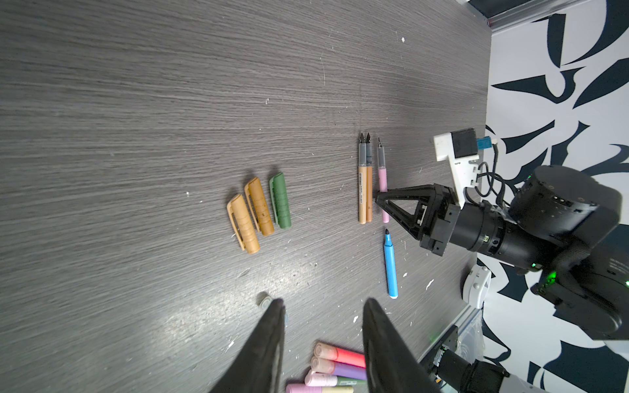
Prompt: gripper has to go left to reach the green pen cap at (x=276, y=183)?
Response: yep

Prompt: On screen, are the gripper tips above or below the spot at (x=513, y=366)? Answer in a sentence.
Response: The gripper tips appear above the spot at (x=513, y=366) in the picture.

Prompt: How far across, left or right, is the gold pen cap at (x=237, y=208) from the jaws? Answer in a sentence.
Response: It's 7.9 cm to the left.

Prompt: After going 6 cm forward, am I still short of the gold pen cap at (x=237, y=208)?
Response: yep

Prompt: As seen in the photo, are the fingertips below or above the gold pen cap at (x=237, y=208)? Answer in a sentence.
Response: The fingertips appear below the gold pen cap at (x=237, y=208) in the photo.

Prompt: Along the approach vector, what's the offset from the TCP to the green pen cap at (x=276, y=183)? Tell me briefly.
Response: 15.0 cm or so.

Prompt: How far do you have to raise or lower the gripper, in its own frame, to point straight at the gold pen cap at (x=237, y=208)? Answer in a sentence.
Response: The gripper should go 2.3 cm down.

